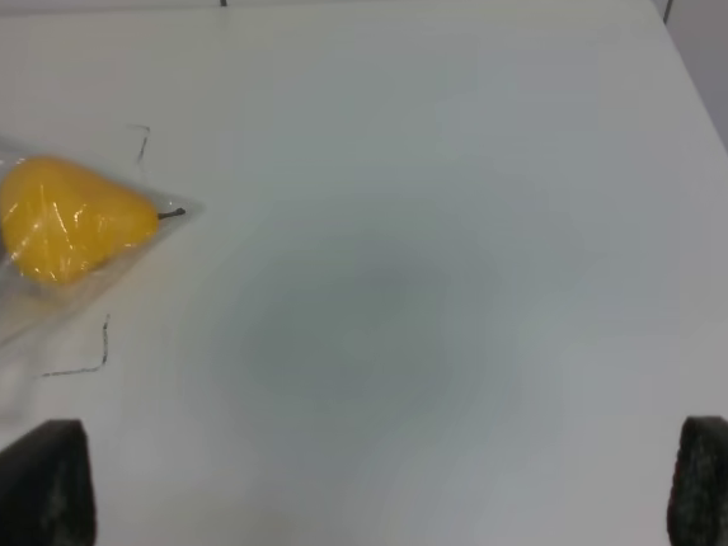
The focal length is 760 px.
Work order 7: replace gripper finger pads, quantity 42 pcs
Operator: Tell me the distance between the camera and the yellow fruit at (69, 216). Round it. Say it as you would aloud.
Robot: Forty-seven centimetres.
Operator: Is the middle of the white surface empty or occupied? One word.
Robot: Empty
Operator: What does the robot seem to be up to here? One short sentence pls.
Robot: It looks like it's getting ready to pick up or has just put down a bagged yellow pear on a white surface.
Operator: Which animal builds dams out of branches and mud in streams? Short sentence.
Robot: Beavers build dams out of branches and mud.
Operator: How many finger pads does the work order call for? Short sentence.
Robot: The work order calls for 42 pcs.
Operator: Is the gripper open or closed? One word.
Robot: Open
